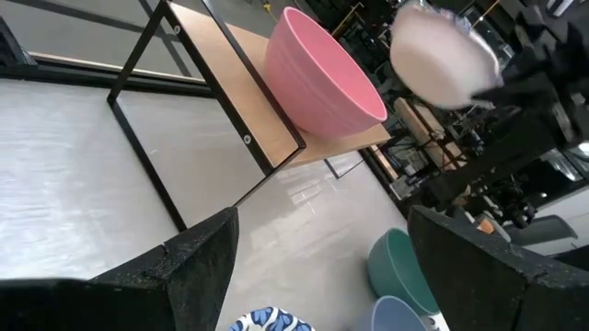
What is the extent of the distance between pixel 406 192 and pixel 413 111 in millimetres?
1261

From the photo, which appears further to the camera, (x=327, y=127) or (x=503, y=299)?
(x=327, y=127)

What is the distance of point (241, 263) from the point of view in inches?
13.83

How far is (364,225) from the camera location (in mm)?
612

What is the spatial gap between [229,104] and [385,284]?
0.35m

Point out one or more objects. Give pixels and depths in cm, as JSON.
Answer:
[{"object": "pink bowl", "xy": [321, 83], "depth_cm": 24.6}]

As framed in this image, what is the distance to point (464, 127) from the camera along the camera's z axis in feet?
5.90

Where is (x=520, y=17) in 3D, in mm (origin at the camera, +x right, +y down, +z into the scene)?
(296, -201, 391)

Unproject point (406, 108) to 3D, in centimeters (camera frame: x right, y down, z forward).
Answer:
(68.5, -38.1, 186.7)

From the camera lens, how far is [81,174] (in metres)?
0.28

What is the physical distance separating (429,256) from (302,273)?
1.118ft

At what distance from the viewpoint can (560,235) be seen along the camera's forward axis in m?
1.89

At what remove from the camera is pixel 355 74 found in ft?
1.18

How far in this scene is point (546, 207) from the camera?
316.6cm

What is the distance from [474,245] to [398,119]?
6.447 ft

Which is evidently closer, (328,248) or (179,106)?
(179,106)

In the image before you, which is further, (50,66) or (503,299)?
(50,66)

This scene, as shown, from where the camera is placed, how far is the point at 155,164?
1.133ft
